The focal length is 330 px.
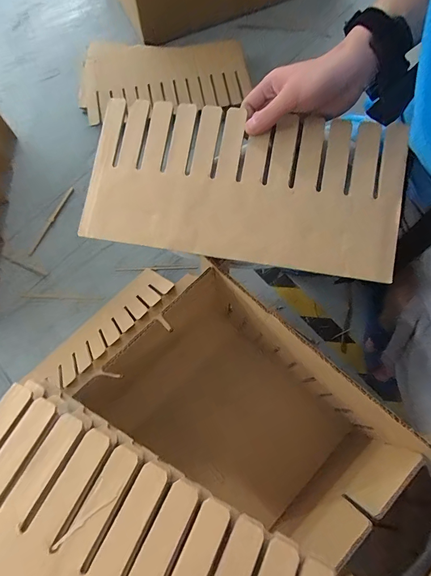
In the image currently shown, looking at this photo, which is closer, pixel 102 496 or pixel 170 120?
pixel 102 496

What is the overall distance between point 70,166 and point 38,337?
402mm

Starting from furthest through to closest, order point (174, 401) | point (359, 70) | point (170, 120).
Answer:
point (174, 401)
point (170, 120)
point (359, 70)

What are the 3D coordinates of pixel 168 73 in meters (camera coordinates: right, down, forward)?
(-0.109, -0.493, 0.764)

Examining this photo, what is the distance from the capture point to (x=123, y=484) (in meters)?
0.28

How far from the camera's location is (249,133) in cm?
37.2

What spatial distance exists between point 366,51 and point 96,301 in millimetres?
584

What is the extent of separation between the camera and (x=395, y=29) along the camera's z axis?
317mm

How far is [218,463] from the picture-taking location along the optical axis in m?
0.49

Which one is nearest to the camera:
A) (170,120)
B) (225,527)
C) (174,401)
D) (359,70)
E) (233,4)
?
(225,527)

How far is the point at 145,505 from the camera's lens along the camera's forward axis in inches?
10.63

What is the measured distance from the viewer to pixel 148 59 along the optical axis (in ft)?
2.53

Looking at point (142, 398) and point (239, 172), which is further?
point (142, 398)

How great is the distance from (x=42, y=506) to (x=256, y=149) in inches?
15.60

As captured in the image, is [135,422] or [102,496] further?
[135,422]

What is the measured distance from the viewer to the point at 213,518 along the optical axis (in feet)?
0.88

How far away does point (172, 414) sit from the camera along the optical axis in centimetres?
51.4

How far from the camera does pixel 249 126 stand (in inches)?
14.48

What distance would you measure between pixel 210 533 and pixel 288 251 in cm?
26.1

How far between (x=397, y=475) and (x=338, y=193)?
302 mm

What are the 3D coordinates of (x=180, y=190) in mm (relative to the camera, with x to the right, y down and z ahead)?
(-40, -111, 376)

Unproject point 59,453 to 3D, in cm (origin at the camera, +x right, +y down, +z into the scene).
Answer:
(-13.5, 14.3, 28.7)

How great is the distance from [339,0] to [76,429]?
1143 mm
